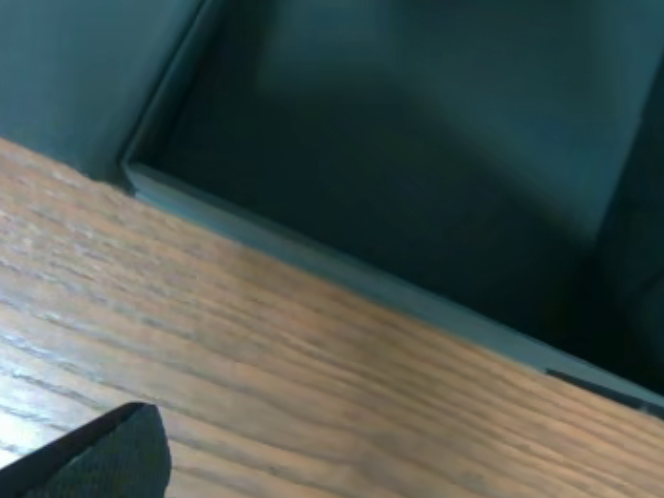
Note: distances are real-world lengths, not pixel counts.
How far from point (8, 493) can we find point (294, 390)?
16.2 centimetres

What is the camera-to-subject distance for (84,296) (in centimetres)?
21.4

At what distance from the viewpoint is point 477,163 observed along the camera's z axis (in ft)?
0.808

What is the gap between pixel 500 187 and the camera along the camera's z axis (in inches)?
9.82

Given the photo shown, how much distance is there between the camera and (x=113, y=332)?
21.7 cm

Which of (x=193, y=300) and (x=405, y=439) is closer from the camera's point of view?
(x=193, y=300)

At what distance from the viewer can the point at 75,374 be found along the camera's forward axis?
8.45 inches

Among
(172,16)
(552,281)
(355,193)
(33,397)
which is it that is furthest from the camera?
(552,281)

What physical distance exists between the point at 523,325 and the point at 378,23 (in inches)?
5.35

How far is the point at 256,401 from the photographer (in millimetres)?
229

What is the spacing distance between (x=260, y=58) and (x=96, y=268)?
88 millimetres

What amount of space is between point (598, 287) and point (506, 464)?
0.277 ft

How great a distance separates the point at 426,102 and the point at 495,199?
4.9 centimetres

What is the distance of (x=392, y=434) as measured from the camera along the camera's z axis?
0.243 metres

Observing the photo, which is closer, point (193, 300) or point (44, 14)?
point (44, 14)

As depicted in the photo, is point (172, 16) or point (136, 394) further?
point (136, 394)

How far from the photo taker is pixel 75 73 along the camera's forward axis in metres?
0.140

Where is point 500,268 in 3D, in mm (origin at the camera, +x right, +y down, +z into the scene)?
(70, 8, 251)

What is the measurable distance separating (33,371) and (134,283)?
38 millimetres

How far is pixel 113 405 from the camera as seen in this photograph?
0.218m

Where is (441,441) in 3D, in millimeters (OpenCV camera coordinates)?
(45, 77, 249)

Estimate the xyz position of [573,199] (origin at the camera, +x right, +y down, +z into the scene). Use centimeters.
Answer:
(10.5, -2.2, 25.7)

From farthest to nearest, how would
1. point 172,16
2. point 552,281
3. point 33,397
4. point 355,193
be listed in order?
point 552,281 > point 355,193 > point 33,397 > point 172,16
